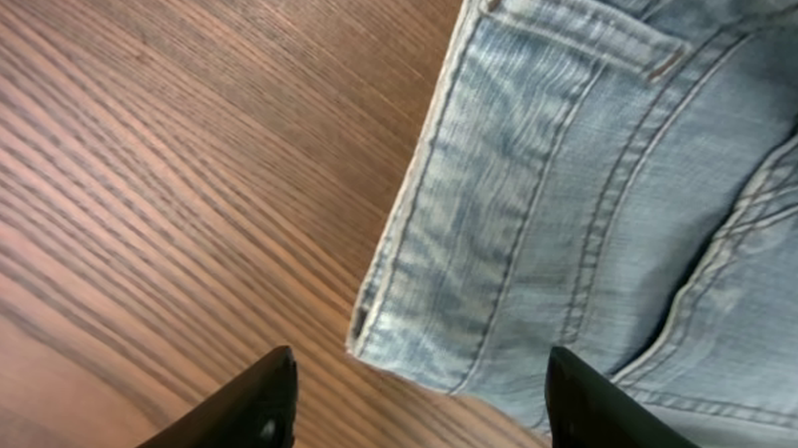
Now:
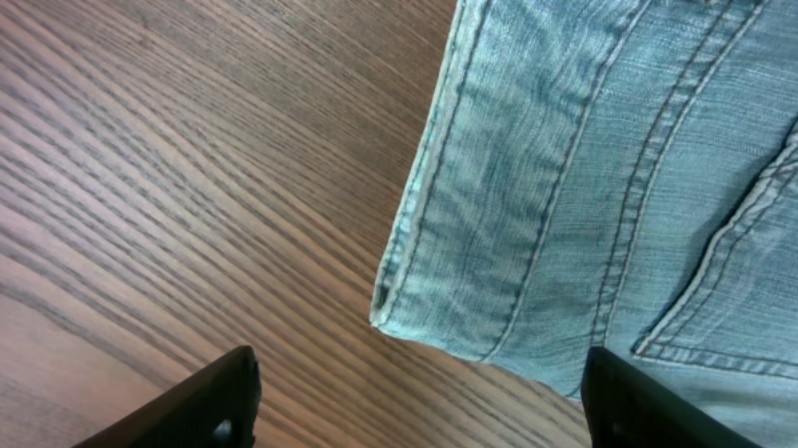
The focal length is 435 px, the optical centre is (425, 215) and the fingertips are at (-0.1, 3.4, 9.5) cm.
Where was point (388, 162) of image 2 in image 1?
[376, 188]
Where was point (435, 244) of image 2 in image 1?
[408, 283]
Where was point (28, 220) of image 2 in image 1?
[6, 225]
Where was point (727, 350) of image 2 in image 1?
[686, 394]
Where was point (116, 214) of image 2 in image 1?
[99, 223]
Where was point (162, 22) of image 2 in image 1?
[161, 39]
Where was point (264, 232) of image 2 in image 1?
[248, 249]
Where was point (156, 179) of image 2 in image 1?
[143, 191]
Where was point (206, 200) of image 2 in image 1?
[192, 215]
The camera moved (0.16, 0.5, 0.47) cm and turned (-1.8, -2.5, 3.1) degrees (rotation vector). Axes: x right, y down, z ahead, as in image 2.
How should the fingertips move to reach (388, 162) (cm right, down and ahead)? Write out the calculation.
Same point in image 1: (376, 188)
Lens distortion: small
Corrected for the turn = (376, 188) rotated by (1.8, 2.5, -3.1) degrees = (393, 177)
Disparity in y = 177 - 162 = 15 px
Pixels from centre = 177 - 215 = -38 px
Depth = (focal length * move down - pixels from centre * move ahead) / disparity = (435 * 0.5 - (-38) * 0.47) / 15 = (217.5 - (-17.86)) / 15 = 235.36 / 15 = 15.7 cm
Right of the camera = (x - centre x) * depth / focal length = (388 - 425) * 15.7 / 435 = -1.3 cm
Down from the camera = (y - centre y) * depth / focal length = (162 - 215) * 15.7 / 435 = -1.9 cm
From the fingertips = (right, down, depth) - fingertips = (-1.3, -1.9, 15.7) - (-0.1, 3.4, 9.5) = (-1.2, -5.3, 6.2) cm
Between the fingers? no
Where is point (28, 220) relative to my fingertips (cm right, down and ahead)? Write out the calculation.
Same point in image 1: (6, 225)
Lens distortion: small
Corrected for the turn = (6, 225) rotated by (1.8, 2.5, -3.1) degrees = (42, 232)
Disparity in x = 42 - 28 = 14 px
Pixels from centre = 42 - 425 = -383 px
Depth = (focal length * move right - pixels from centre * move ahead) / disparity = (435 * 0.16 - (-383) * 0.47) / 14 = (69.6 - (-180.01)) / 14 = 249.61 / 14 = 17.8 cm
Right of the camera ≈ -16.5 cm
Down from the camera ≈ 0.2 cm
From the fingertips = (right, down, depth) - fingertips = (-16.5, 0.2, 17.8) - (-0.1, 3.4, 9.5) = (-16.4, -3.2, 8.3) cm
Between the fingers? no
